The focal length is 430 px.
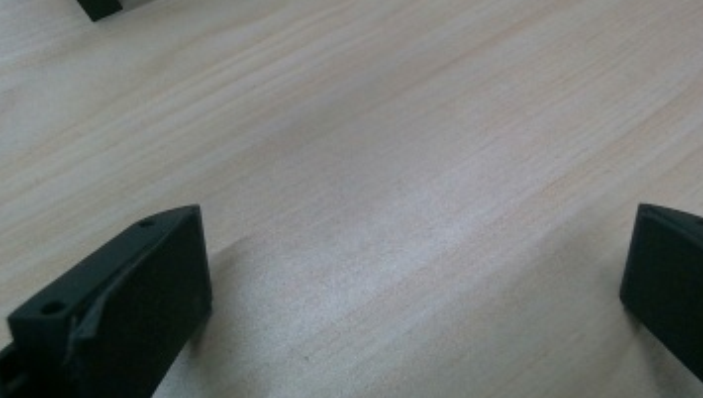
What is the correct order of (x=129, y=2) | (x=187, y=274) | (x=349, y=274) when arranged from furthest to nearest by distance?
(x=129, y=2)
(x=349, y=274)
(x=187, y=274)

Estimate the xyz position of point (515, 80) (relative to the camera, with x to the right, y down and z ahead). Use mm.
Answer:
(50, -36, 127)

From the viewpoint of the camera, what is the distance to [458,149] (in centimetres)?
11.7

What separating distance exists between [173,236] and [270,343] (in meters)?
0.04

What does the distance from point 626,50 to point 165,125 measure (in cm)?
14.3

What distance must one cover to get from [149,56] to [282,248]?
79 millimetres

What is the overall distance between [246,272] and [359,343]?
0.105ft

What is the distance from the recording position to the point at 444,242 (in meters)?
0.11

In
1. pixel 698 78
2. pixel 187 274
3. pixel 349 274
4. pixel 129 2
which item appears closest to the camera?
pixel 187 274

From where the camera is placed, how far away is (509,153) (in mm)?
116

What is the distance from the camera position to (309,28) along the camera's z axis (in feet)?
0.46

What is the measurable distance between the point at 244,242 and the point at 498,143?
73mm

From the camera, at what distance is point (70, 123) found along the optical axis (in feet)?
0.42

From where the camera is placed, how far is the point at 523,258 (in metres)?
0.10

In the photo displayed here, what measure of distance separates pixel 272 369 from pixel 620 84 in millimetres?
125

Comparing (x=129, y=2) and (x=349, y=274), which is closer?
(x=349, y=274)

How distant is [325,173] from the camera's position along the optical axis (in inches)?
4.58

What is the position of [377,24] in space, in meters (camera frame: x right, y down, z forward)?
(0.009, -0.057, 0.139)

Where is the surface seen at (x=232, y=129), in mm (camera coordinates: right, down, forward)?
(-34, -20, 124)

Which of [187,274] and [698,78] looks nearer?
[187,274]

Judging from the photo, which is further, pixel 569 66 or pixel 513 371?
pixel 569 66

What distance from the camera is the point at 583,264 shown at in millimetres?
101

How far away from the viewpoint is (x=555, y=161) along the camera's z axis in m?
0.11
